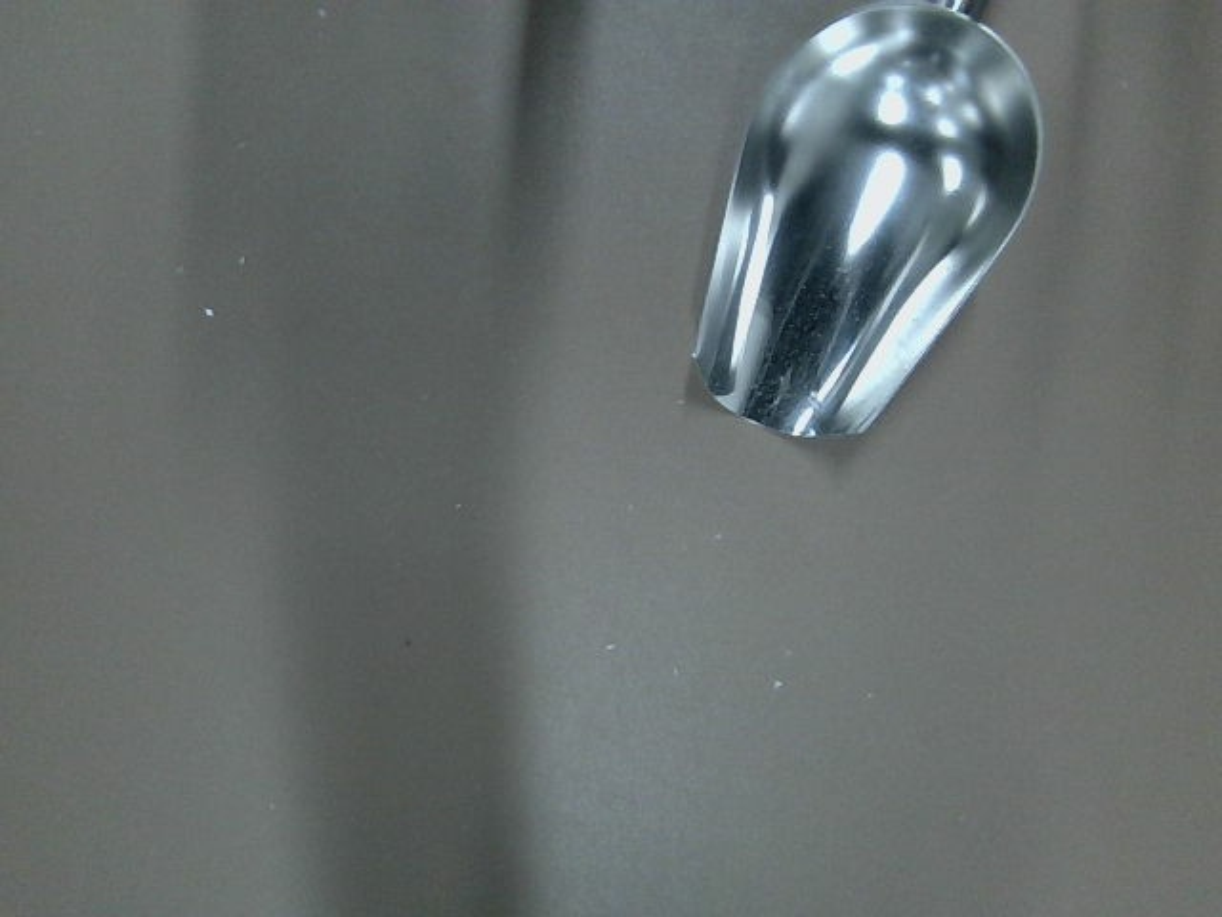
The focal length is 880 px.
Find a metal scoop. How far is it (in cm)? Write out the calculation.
Pixel: (867, 211)
Opposite edges: (743, 143), (973, 290)
Apparent span = √((973 − 743)² + (290 − 143)²) = 273 px
Physical span ≈ 9.8 cm
Distance from the camera = focal length × physical span ÷ apparent span = 880 × 9.8 ÷ 273 = 31.6 cm
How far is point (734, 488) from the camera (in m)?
0.343
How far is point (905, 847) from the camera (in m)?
0.355
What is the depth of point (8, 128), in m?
0.331
